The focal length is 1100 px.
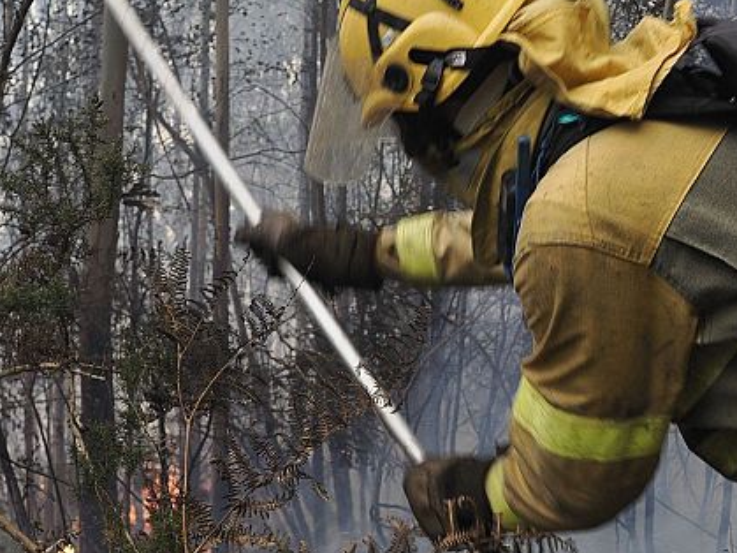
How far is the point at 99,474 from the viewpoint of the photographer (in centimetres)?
326

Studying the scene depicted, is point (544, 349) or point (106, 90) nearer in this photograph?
point (544, 349)

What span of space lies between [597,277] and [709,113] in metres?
0.36

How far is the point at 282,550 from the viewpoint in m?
2.71

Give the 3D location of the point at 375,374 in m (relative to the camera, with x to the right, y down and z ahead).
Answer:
(0.02, 0.28, 3.20)

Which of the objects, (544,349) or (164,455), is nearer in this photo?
(544,349)

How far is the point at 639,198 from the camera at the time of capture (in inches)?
73.9

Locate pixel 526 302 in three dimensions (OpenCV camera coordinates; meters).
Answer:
(0.29, 0.05, 1.99)

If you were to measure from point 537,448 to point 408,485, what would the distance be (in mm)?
416

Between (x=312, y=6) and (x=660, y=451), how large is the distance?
32.3ft

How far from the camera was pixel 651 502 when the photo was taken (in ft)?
42.3

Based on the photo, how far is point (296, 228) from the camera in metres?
3.12

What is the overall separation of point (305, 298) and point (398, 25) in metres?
1.06

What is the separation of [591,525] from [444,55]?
1025 mm

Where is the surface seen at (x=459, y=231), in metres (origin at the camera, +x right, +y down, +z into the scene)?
(0.24, -0.12, 2.82)

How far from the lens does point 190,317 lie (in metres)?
2.91

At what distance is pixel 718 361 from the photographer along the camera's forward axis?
2000 mm

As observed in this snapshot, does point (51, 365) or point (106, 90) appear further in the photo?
point (106, 90)

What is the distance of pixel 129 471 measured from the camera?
10.7ft

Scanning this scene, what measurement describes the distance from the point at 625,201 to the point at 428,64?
2.28 feet

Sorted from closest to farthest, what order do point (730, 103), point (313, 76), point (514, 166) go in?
point (730, 103), point (514, 166), point (313, 76)

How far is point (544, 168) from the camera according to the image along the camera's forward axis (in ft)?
6.97

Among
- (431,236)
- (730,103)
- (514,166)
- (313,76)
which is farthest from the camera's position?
(313,76)
